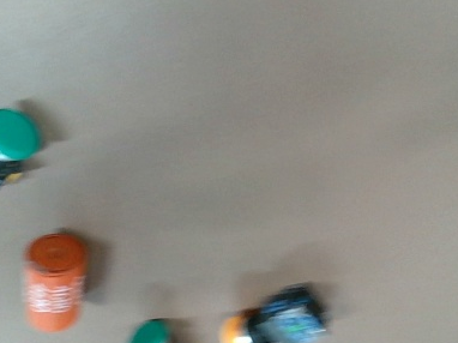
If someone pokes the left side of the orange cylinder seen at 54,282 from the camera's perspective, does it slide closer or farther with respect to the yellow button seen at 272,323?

closer

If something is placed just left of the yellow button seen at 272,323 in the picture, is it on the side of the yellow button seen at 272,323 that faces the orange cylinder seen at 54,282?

yes

